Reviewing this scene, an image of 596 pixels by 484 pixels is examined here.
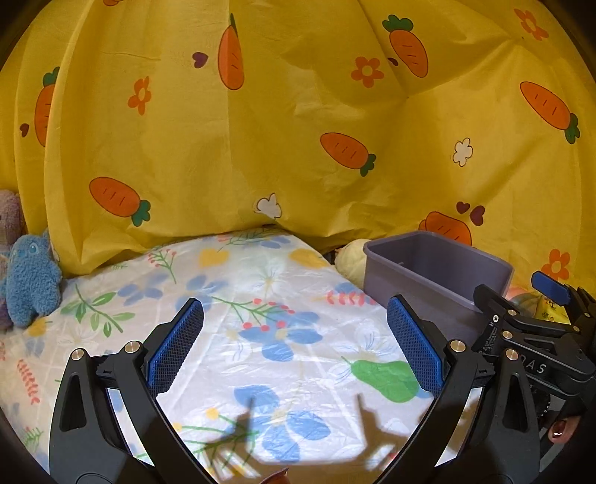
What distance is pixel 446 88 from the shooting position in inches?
14.39

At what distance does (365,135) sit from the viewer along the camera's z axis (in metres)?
0.514

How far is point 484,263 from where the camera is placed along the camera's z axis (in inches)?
12.63

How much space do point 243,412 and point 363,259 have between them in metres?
0.367

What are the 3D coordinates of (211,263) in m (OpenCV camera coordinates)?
(-0.157, 0.049, 0.403)

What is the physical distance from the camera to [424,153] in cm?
48.8

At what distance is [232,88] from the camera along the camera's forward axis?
305 millimetres

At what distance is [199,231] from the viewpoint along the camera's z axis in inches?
18.25

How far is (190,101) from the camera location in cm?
30.4

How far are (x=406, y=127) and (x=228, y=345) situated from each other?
0.631 m

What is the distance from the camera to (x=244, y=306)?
0.318 meters

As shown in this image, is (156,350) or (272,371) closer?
(156,350)

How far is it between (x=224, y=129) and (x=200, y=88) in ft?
0.290

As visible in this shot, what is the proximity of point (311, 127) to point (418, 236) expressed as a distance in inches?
13.47

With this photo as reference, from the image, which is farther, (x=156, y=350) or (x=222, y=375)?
(x=222, y=375)

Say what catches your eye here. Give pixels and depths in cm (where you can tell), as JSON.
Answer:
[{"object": "yellow carrot-print sheet", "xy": [298, 130], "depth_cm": 48.0}, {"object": "blue plush toy", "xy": [32, 279]}, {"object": "flowered cover", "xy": [260, 298], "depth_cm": 33.3}, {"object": "bin", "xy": [436, 276], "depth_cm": 42.0}]

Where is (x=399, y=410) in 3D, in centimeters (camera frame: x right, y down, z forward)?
(10.6, 17.6, 16.1)

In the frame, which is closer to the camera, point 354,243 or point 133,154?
point 133,154
